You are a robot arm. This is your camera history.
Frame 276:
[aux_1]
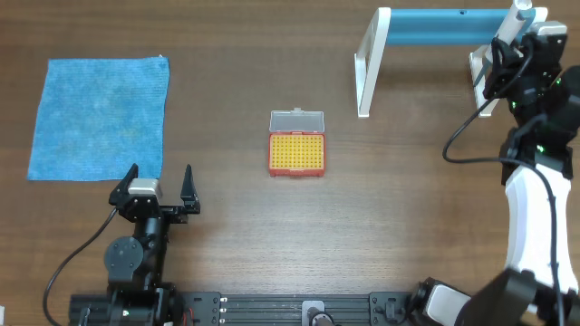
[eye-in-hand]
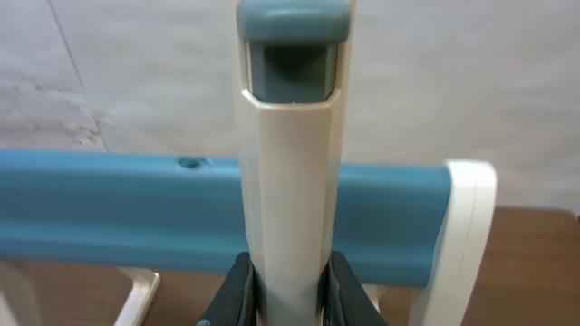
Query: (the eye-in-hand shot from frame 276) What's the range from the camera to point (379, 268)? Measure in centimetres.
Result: 16.8 cm.
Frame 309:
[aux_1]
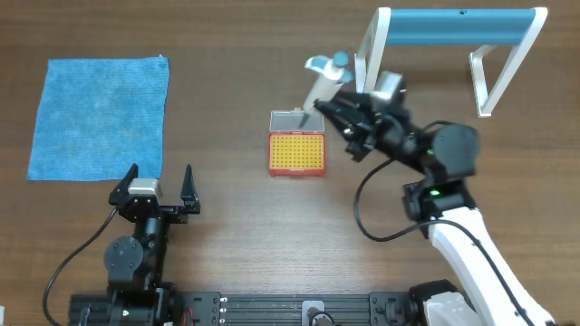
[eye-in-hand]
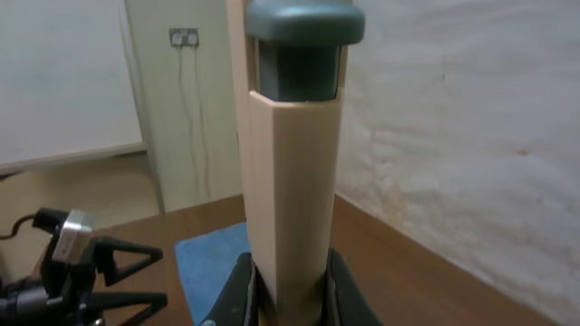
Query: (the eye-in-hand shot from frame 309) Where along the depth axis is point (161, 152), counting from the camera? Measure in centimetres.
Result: 155.5 cm.
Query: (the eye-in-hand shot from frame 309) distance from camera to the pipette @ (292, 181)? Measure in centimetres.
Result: 6.5 cm.
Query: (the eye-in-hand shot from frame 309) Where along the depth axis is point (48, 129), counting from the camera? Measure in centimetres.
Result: 119.1 cm.
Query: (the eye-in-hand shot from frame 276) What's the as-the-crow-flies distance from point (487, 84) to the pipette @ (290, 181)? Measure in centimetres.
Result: 44.6 cm.
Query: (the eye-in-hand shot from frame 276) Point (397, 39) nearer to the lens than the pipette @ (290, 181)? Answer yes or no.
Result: No.
